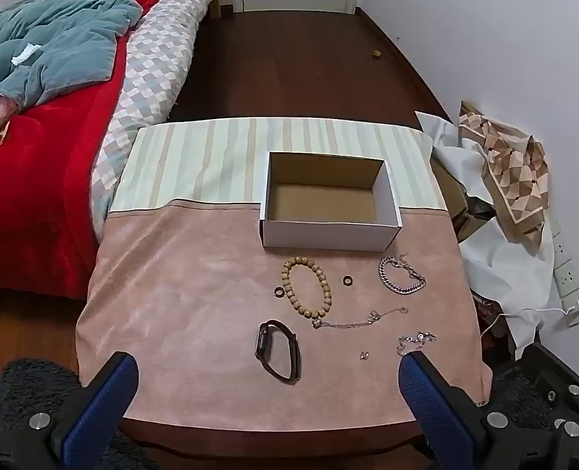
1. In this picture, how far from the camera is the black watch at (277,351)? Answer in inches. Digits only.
14.7
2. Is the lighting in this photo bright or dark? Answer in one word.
Bright
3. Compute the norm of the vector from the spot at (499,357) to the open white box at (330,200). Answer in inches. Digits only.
31.8
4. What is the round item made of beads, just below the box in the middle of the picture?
A beaded bracelet
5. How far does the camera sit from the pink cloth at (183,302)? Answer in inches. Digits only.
15.6
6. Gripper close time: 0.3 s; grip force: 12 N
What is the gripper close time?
The gripper close time is 0.3 s.
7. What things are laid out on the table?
An open box, bracelets, rings, a thin chain and a black wristband
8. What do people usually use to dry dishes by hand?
A dish towel
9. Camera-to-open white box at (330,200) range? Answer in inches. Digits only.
19.4
